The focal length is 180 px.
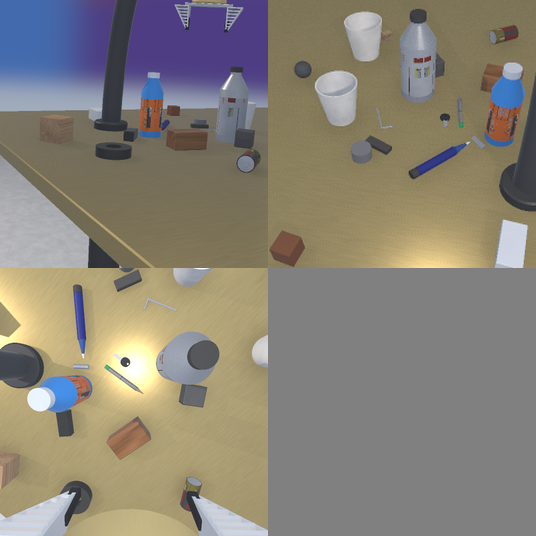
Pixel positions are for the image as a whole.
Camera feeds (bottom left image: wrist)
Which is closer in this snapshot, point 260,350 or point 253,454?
point 260,350

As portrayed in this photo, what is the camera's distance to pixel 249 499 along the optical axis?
16.40 inches

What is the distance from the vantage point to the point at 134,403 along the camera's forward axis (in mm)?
388

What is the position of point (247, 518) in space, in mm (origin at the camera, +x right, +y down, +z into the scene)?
(264, 271, 425)

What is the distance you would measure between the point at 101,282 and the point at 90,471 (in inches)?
15.55

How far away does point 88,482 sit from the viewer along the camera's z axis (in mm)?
423

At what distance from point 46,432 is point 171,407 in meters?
0.282

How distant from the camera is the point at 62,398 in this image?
25.8 centimetres

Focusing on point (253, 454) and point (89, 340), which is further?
point (253, 454)

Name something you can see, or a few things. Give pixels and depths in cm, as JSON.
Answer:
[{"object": "pencil", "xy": [122, 378], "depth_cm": 37.2}, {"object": "bottle", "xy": [195, 357], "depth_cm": 19.2}, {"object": "block", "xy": [128, 438], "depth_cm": 36.0}, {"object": "key", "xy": [123, 360], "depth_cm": 37.1}]

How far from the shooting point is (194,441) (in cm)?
39.8

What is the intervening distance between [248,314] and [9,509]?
0.680 m

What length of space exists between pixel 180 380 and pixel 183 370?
0.068 ft

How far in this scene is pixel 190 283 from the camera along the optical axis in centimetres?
32.9

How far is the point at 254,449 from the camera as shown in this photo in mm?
397

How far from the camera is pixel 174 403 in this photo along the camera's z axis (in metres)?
0.385

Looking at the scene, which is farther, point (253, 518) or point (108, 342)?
point (253, 518)

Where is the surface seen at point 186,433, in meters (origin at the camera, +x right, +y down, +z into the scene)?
(0.114, 0.069, 0.396)
